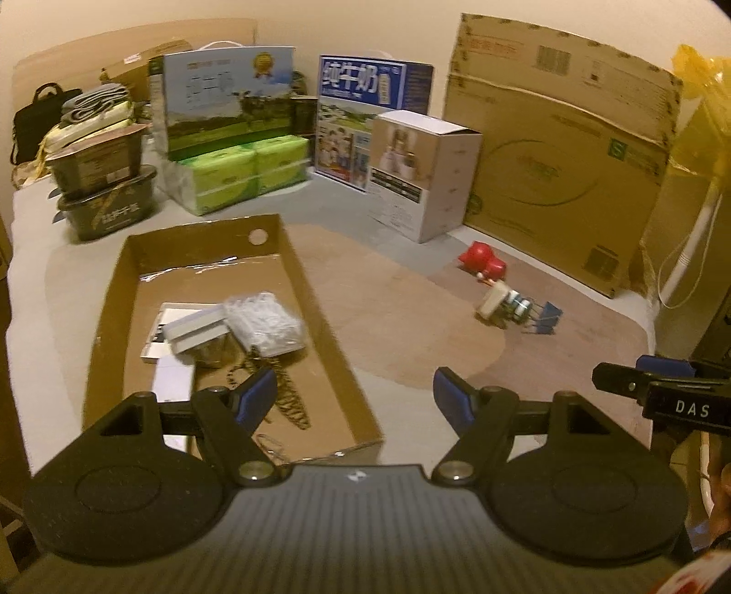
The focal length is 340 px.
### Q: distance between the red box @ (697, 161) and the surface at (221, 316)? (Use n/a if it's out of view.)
n/a

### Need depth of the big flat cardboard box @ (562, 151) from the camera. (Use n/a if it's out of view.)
43.3 centimeters.

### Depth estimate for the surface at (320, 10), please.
120.8 centimeters.

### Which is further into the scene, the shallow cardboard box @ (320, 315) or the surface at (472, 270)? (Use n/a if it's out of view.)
The surface at (472, 270).

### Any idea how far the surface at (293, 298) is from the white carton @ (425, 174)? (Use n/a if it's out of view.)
26.3 centimeters.

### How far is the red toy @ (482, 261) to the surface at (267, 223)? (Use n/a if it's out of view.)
30.8 centimeters.

